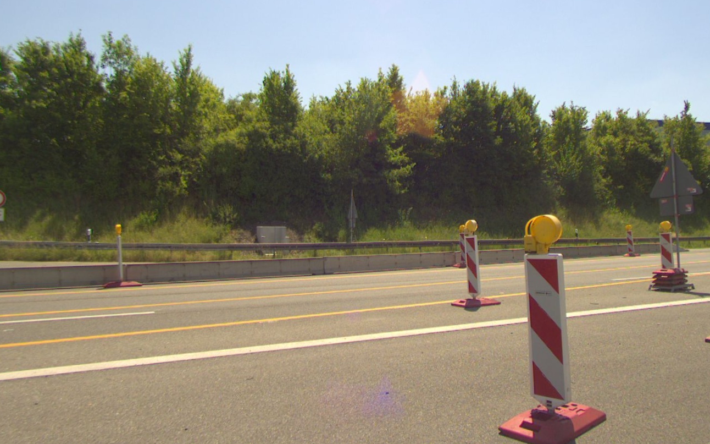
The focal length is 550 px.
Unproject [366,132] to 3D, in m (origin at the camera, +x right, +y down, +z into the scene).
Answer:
(0.81, -5.85, 37.18)

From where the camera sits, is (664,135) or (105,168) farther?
(664,135)

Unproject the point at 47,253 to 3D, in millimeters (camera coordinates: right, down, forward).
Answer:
(-13123, 1318, 23389)

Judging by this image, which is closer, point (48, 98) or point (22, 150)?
point (22, 150)

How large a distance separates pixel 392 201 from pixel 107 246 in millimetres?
18108

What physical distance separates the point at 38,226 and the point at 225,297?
21334 mm

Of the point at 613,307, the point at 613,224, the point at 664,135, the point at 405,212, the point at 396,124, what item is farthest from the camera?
the point at 664,135

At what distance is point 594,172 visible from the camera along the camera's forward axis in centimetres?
4657

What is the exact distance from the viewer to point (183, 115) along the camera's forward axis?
1320 inches

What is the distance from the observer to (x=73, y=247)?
23658 mm

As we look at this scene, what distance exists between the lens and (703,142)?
5373 cm

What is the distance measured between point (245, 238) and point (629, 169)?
3617cm

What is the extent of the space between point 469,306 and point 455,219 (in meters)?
26.5

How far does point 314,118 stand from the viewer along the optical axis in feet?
124

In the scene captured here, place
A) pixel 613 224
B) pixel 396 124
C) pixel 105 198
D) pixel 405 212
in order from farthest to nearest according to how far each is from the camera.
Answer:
pixel 613 224 > pixel 396 124 > pixel 405 212 > pixel 105 198

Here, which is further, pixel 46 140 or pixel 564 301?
pixel 46 140

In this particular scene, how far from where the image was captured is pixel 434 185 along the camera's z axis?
126 ft

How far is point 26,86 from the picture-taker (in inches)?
1356

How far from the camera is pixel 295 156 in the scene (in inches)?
1293

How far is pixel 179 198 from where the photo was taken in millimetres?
30919

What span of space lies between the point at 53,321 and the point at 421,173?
106ft

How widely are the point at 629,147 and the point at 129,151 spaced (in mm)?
41386

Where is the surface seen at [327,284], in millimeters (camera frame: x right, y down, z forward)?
(-676, 1511, 13716)
